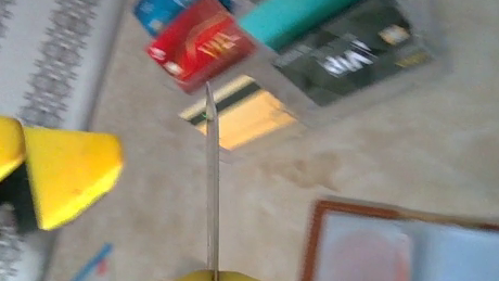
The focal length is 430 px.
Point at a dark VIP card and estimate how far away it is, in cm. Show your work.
Location: (362, 47)
Endpoints: (301, 88), (408, 22)
Span in pixels = √((408 − 301)² + (88 − 22)²) = 126 px
True span ≈ 7.9 cm
Distance from the camera = focal length × true span ÷ span in pixels = 430 × 7.9 ÷ 126 = 27.0 cm
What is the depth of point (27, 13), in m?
0.727
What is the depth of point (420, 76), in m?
0.248
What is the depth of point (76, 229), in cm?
64.7
